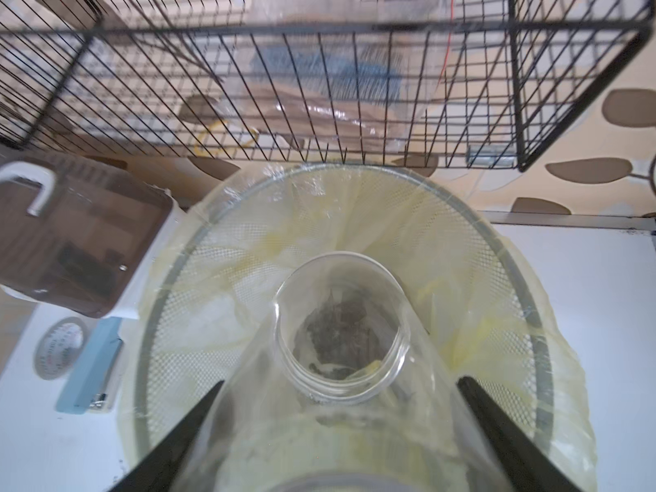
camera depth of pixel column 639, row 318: 376 mm
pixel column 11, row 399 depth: 523 mm
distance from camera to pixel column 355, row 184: 236 mm
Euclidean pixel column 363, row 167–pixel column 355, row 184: 18 mm
